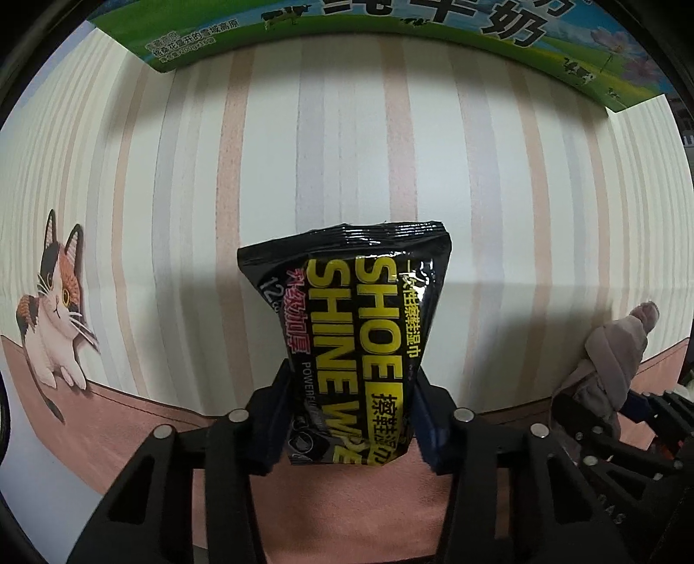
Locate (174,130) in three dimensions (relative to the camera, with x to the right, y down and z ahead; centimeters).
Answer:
(-9.5, -8.9, 10.2)

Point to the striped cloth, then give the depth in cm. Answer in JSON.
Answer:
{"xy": [338, 152], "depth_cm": 10.5}

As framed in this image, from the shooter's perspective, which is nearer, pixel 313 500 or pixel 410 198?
pixel 410 198

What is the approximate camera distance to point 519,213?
0.350ft

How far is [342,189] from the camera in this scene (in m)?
0.108

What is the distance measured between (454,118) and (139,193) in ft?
0.560

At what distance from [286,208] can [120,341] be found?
0.136 metres

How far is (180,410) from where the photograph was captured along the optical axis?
12.7 centimetres

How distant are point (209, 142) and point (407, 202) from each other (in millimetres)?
101

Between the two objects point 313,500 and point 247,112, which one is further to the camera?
point 313,500

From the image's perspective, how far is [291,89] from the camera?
9.9 cm

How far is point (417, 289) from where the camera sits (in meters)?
0.088

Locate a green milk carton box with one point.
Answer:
(391, 29)

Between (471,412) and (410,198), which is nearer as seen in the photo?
(471,412)

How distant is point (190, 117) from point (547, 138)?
0.642 feet

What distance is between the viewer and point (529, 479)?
4.6 centimetres

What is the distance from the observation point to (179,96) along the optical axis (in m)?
0.099

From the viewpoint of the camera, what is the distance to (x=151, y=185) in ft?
0.353

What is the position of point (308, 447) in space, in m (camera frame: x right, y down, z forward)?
(-0.017, 0.066, 0.101)
